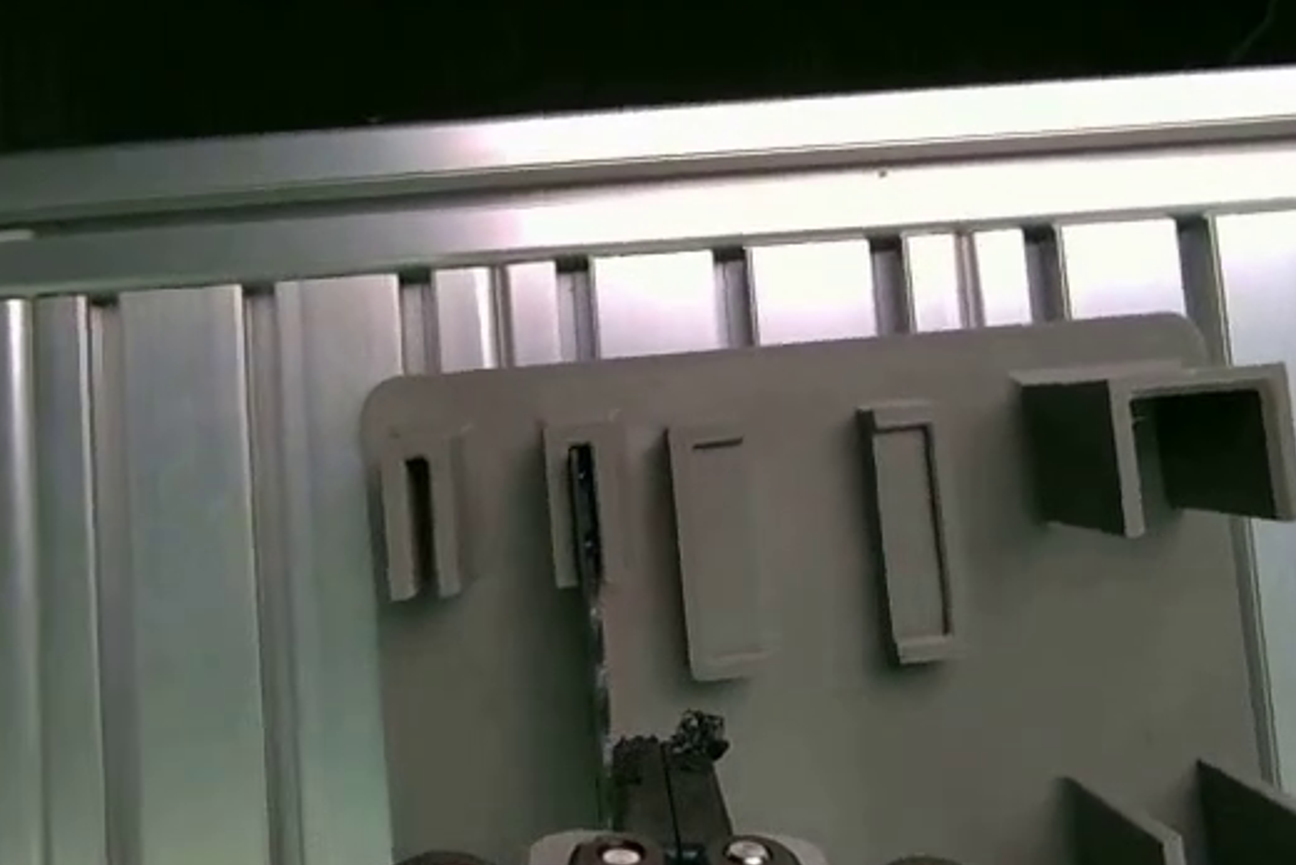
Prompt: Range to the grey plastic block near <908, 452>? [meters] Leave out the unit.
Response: 0.231

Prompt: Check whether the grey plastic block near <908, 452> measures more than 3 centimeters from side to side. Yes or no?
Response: No.

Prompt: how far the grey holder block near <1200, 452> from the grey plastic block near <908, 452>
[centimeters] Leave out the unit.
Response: 6.6

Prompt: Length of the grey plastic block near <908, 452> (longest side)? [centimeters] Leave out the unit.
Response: 6.0

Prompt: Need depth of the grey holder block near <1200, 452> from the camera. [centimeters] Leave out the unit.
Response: 22.6

